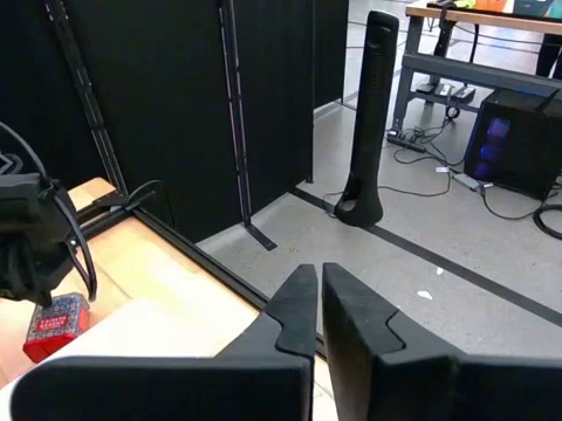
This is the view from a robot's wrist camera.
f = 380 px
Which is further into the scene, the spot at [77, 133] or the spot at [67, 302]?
I think the spot at [77, 133].
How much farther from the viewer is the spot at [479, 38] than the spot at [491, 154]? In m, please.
0.72 m more distance.
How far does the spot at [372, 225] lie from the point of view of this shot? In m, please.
It's roughly 2.03 m from the lens.
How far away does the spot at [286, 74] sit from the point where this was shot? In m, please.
Depth: 1.75 m.
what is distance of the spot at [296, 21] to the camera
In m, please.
The spot at [296, 21] sits about 1.64 m away.
